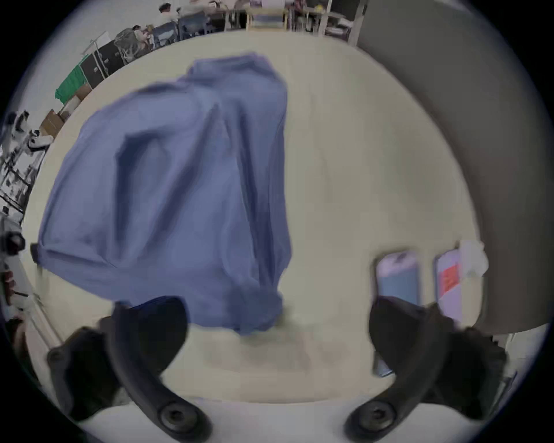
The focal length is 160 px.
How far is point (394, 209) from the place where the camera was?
0.20m

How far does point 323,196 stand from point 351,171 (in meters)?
0.06

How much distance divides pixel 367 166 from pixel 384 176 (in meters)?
0.03

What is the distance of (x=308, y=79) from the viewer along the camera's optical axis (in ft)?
0.85

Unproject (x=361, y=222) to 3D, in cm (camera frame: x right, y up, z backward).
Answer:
(11.1, -0.1, -19.7)

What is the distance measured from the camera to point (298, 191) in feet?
0.66

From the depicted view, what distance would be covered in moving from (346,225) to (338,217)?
0.01 metres

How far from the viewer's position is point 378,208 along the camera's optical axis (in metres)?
0.20

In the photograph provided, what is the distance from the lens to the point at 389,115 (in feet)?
0.84

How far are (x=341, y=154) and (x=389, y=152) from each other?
4.21 inches

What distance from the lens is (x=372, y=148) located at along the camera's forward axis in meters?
0.23

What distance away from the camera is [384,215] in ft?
0.66

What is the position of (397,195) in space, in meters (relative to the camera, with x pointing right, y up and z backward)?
(0.189, 0.042, -0.210)

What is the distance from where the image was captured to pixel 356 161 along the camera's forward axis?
0.22m

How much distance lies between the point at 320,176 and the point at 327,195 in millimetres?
27

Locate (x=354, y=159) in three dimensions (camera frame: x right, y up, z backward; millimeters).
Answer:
(116, 93, -217)

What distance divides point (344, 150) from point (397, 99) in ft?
1.14

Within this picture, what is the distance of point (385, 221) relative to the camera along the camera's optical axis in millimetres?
200
